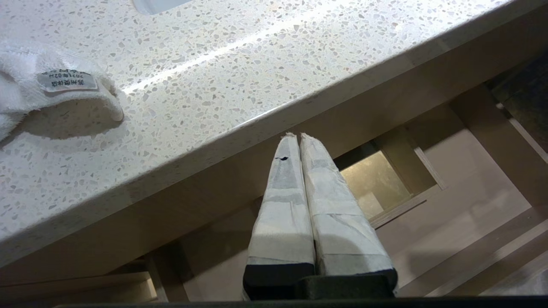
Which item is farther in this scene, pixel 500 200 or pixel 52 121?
pixel 500 200

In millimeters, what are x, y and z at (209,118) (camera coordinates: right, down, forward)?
(-41, -28, 189)

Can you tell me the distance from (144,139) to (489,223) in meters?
0.887

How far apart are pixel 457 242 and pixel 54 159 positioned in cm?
85.4

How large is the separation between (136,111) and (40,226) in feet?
0.304

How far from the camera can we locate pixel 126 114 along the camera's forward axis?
192mm

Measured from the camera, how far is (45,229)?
7.05 inches

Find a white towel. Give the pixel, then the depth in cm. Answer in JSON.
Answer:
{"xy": [39, 85], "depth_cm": 15.6}

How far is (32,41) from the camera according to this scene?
21.5cm

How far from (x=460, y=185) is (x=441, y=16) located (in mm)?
694

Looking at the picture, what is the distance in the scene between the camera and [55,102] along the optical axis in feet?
0.514

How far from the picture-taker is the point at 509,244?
0.652m

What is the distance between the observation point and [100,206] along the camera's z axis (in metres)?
0.187

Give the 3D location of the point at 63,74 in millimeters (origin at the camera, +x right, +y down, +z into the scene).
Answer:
(-120, -50, 159)

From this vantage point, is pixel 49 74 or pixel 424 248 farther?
pixel 424 248

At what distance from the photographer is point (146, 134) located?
0.187 m

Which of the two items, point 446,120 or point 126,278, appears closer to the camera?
point 126,278

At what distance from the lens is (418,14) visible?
220mm
